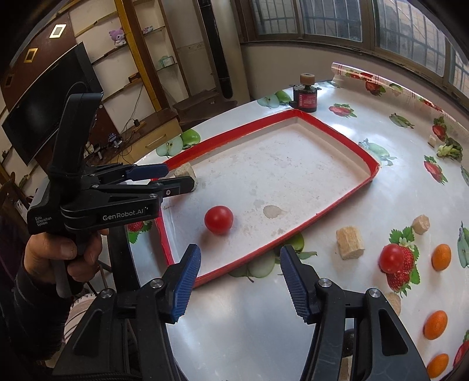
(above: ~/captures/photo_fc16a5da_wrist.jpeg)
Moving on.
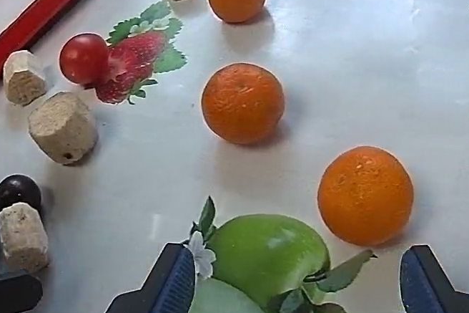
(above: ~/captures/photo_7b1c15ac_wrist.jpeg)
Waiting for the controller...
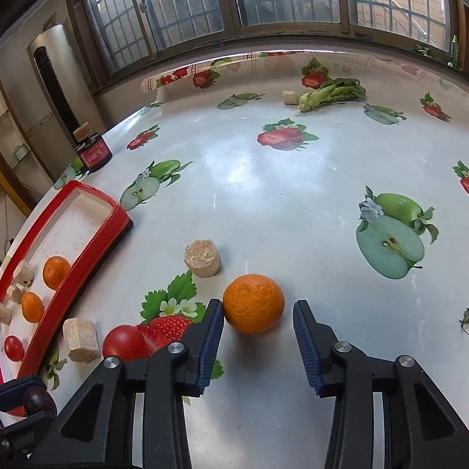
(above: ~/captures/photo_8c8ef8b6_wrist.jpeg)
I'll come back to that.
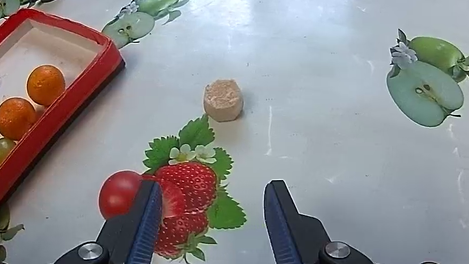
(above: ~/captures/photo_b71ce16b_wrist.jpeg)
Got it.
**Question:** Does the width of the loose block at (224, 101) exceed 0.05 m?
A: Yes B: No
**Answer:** B

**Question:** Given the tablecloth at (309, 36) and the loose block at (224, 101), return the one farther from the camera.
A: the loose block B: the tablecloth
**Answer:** B

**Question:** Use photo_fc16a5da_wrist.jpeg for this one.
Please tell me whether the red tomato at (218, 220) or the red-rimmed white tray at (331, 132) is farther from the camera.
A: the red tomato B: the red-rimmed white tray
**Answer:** B

